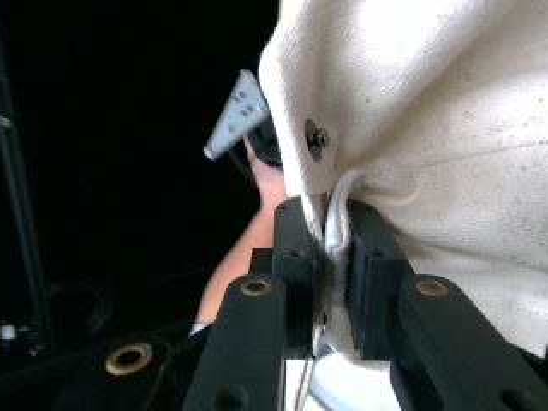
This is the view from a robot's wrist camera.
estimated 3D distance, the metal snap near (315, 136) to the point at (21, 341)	1.242 meters
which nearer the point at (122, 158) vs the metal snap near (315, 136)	The metal snap near (315, 136)
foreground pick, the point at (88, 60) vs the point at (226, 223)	The point at (88, 60)
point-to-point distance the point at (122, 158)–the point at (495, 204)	1.049 meters
